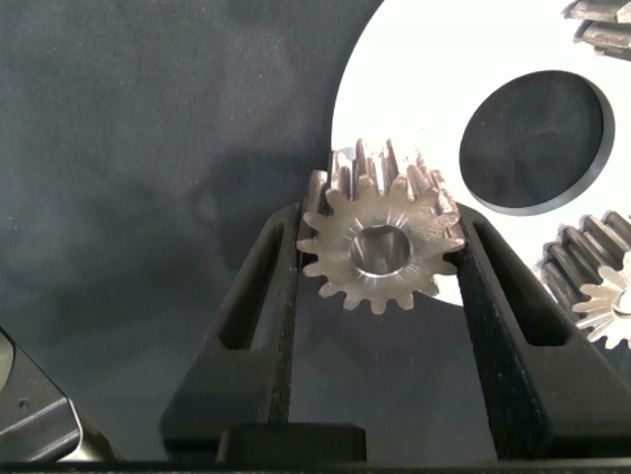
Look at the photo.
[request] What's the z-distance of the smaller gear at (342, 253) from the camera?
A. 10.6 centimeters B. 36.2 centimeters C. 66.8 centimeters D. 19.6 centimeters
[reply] A
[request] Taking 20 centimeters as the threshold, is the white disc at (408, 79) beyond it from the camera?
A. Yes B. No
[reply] B
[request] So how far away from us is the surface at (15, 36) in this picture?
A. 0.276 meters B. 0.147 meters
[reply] B
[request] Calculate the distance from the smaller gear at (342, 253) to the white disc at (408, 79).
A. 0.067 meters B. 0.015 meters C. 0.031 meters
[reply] A
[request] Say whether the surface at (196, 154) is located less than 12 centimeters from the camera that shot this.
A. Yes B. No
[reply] B
